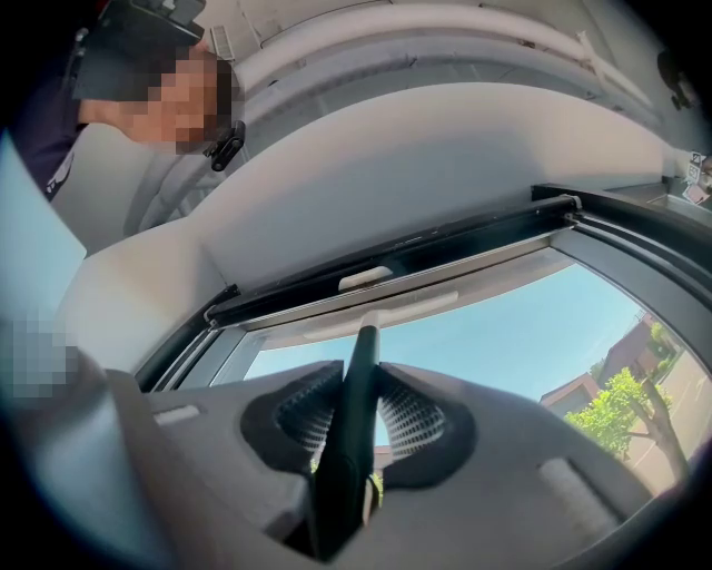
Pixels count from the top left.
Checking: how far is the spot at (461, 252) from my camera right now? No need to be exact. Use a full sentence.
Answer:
Relative to the camera, the spot at (461, 252) sits at a depth of 201 mm.
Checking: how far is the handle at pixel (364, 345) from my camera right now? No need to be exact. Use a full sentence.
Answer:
Relative to the camera, the handle at pixel (364, 345) sits at a depth of 128 mm.
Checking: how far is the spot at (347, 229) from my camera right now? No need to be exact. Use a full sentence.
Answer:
Relative to the camera, the spot at (347, 229) sits at a depth of 340 mm.
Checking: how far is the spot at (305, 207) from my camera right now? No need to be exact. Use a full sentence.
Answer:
Relative to the camera, the spot at (305, 207) sits at a depth of 323 mm.
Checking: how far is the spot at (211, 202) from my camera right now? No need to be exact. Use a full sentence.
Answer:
Relative to the camera, the spot at (211, 202) sits at a depth of 319 mm.
